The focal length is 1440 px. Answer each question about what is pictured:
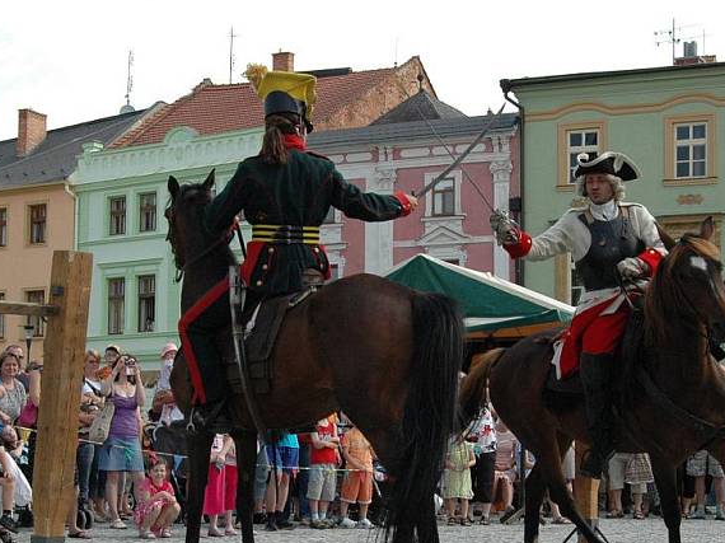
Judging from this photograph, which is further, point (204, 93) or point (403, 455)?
point (204, 93)

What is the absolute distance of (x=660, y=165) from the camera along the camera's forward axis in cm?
4335

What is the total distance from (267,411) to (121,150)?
46192mm

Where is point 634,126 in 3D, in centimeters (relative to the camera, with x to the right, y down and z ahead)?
(831, -444, 4395)

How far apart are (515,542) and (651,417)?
6.08 metres

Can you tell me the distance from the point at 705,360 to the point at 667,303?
42 centimetres

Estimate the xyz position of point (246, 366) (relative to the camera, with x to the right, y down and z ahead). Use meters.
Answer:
(-0.66, 0.54, 8.13)

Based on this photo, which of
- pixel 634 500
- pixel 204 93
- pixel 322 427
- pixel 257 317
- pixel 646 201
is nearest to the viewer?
pixel 257 317

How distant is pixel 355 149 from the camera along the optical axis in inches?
1887

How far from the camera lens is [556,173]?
1741 inches

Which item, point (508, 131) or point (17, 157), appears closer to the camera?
point (508, 131)

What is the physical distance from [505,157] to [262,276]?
3758cm

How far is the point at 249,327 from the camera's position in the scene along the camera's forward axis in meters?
8.20

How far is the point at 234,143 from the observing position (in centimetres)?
5016

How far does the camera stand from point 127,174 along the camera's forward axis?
52973 mm

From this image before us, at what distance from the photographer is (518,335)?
1831 centimetres

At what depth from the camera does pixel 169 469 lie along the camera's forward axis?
17.0 meters

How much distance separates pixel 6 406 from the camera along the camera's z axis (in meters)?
15.2

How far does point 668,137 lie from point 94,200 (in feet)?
72.1

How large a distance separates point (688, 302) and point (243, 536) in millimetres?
2968

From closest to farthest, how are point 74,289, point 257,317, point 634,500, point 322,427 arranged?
1. point 74,289
2. point 257,317
3. point 322,427
4. point 634,500

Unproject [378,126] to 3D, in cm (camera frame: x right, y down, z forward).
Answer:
(53, -485, 4814)

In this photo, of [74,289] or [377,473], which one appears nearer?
[74,289]
